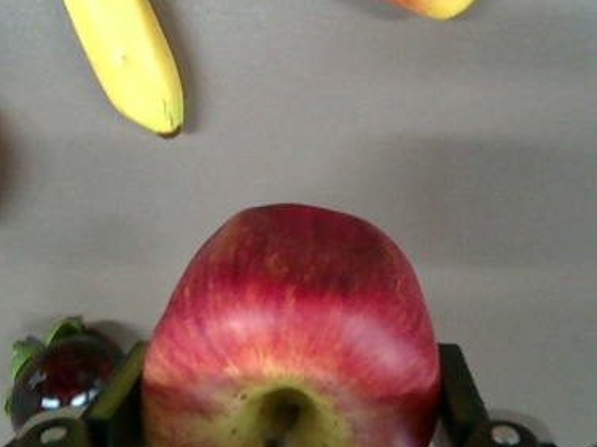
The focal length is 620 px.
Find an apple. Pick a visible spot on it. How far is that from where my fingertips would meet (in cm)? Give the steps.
Where the fingertips would meet: at (295, 389), depth ~ 16.4 cm
Apple: at (292, 365), depth ~ 12.1 cm
Forward = object depth - fingertip depth = 12.1 - 16.4 = -4.3 cm
Right of the fingertips ~ 0.2 cm
Down from the fingertips ~ -2.1 cm
Total distance = sqrt(forward**2 + right**2 + down**2) = sqrt((-4.3)**2 + 0.2**2 + (-2.1)**2) = 4.8 cm
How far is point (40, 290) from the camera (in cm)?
34.1
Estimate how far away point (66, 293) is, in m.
0.34
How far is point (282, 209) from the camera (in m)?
0.16
